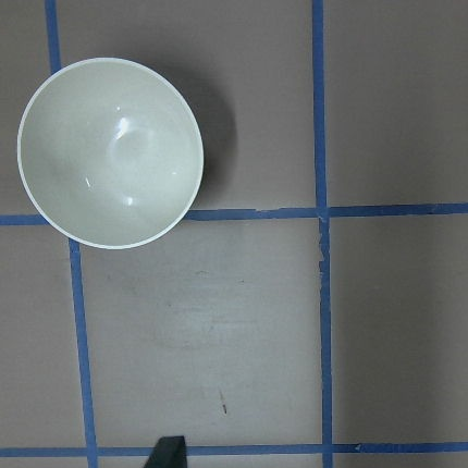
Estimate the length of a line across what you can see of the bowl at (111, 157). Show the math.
Actual span ≈ 15.1 cm
Edge pixels: (110, 58), (110, 248)
Span in pixels = 248 − 58 = 190 px
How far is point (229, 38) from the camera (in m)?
0.455
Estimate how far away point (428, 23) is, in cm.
44.9
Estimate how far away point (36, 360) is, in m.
0.503
